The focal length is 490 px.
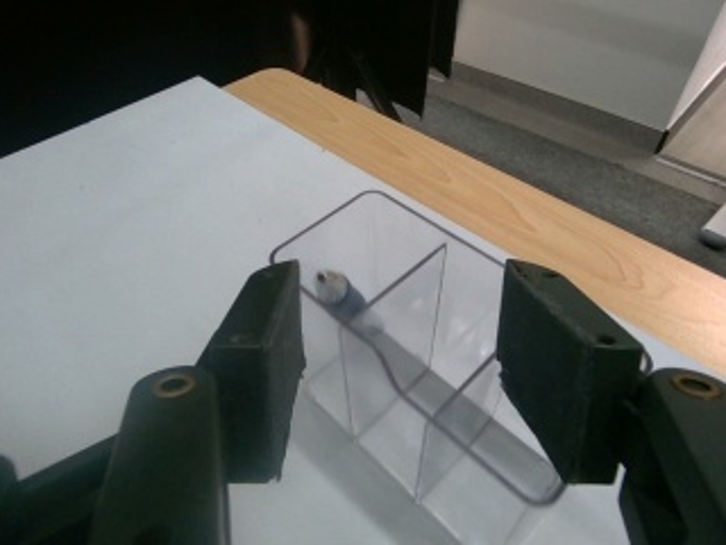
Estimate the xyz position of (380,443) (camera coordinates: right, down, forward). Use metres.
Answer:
(0.008, 0.082, 0.236)

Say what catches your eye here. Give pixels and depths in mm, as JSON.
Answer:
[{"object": "pen", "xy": [339, 291], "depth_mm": 152}]

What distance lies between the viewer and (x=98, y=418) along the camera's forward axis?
10.10 inches

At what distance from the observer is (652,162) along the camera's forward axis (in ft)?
4.791

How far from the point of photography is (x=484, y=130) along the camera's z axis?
161.9cm

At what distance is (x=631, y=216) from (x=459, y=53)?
86.6 centimetres

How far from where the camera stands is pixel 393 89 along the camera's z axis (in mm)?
1401

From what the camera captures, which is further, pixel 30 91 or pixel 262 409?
pixel 30 91

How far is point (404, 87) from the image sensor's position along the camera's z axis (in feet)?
4.501

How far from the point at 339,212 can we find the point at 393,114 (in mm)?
1286

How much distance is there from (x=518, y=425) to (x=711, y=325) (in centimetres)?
16.0

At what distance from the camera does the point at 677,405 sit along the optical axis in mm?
62

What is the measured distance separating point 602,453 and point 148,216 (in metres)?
0.357

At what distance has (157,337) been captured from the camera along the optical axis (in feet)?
0.952

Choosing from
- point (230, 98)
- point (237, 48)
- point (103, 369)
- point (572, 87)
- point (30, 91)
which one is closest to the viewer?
point (103, 369)

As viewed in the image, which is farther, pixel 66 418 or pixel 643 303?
pixel 643 303

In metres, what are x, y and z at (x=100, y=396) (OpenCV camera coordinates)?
(-0.143, 0.067, 0.265)

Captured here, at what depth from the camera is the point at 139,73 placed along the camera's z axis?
106.9 centimetres
